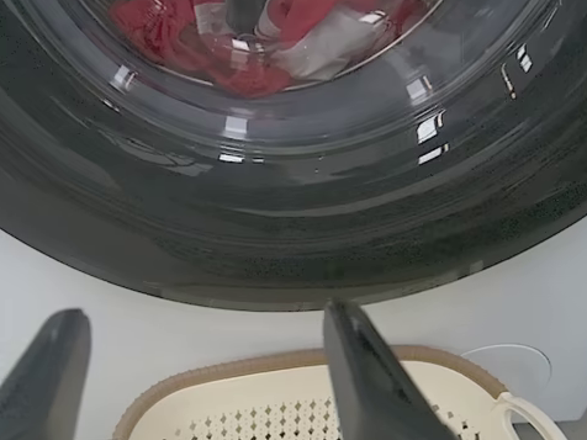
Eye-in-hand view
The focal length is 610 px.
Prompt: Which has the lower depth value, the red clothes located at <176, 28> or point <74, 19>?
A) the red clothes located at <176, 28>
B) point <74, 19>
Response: B)

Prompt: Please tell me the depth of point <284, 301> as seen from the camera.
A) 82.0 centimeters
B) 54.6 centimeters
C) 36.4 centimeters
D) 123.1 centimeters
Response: C)

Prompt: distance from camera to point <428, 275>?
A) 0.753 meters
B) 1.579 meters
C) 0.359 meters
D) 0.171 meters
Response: C)

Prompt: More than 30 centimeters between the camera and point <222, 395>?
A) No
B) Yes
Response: B)

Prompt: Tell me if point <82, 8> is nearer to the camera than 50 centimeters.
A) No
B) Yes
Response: B)

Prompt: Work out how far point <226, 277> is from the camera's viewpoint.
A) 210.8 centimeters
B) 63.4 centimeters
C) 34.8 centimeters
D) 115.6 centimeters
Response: C)

